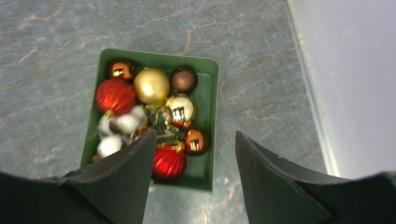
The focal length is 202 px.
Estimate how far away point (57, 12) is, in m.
0.37
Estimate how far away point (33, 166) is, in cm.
31.8
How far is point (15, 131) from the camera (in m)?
0.33
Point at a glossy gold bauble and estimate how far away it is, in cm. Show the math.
Position in the image: (151, 86)
Edge pixels: (151, 68), (151, 104)
Size in the image = 104 − 68 = 36 px
Actual size ≈ 5.6 cm
Distance = focal length × actual size / size in the image = 202 × 5.6 / 36 = 31.4 cm
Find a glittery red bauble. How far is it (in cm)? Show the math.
Position in the image: (115, 95)
Edge pixels: (97, 103), (135, 90)
Size in the image = √((135 − 97)² + (103 − 90)²) = 40 px
Actual size ≈ 5.4 cm
Distance = focal length × actual size / size in the image = 202 × 5.4 / 40 = 27.3 cm
